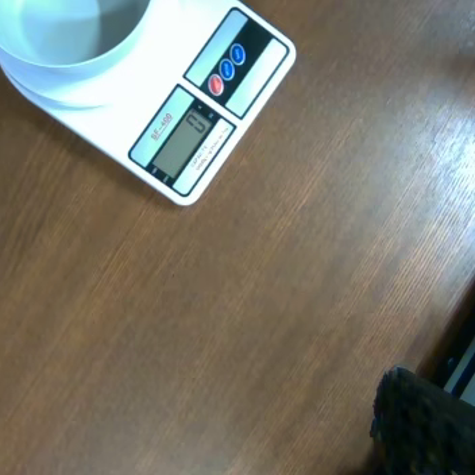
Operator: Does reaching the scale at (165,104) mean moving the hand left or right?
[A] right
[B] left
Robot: [B]
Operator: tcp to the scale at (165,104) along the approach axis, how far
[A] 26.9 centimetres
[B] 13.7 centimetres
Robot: [A]
